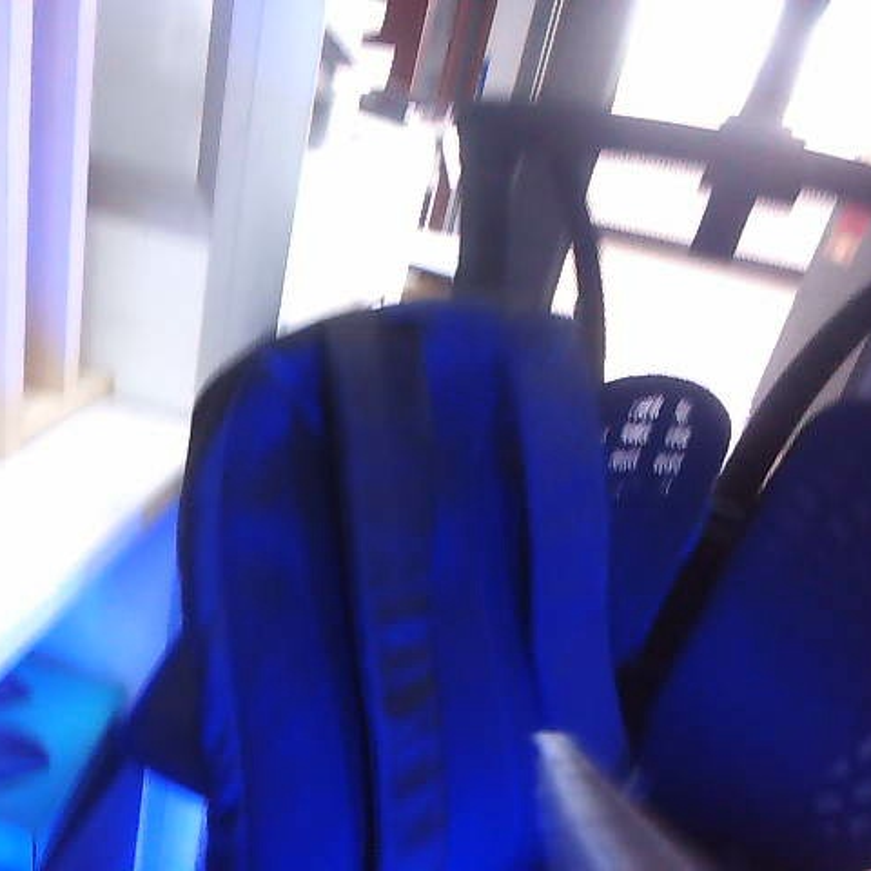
In the gripper's forward direction, the gap from the tips to the backpack at (x=401, y=581) measures 272 mm.
The backpack at (x=401, y=581) lies to the gripper's right.
